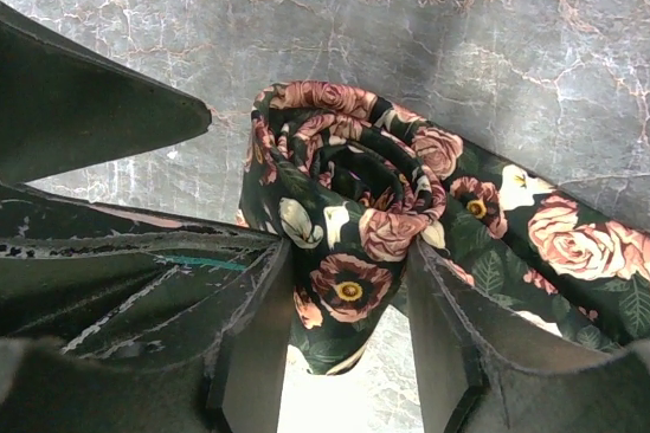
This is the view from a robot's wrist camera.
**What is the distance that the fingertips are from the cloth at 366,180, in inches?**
1.2 inches, roughly.

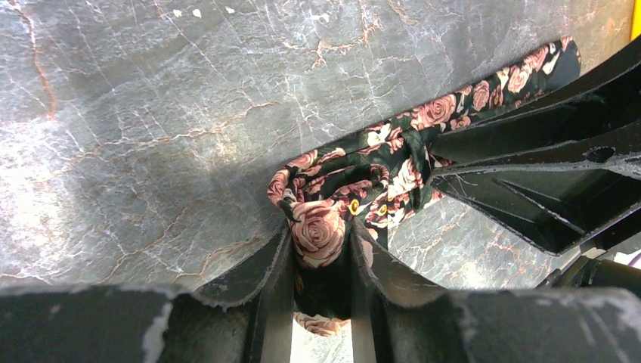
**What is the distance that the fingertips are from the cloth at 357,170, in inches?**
1.4 inches, roughly.

